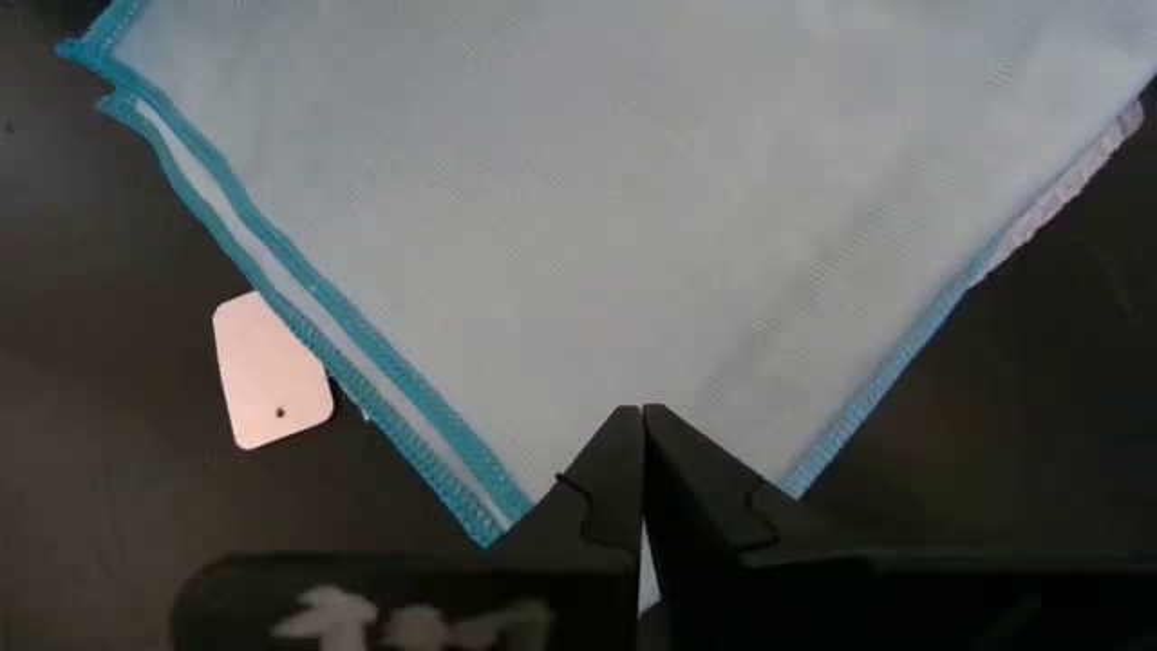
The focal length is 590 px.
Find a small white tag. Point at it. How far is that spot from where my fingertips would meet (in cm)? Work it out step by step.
Where the fingertips would meet: at (638, 429), depth ~ 10.9 cm
Small white tag: at (279, 398), depth ~ 18.7 cm
Forward = object depth - fingertip depth = 18.7 - 10.9 = 7.8 cm
Right of the fingertips ~ -10.7 cm
Down from the fingertips ~ 0.4 cm
Distance = sqrt(forward**2 + right**2 + down**2) = sqrt(7.8**2 + (-10.7)**2 + 0.4**2) = 13.2 cm
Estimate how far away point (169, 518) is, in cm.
18.7
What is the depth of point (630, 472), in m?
0.08
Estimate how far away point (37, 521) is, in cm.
19.4
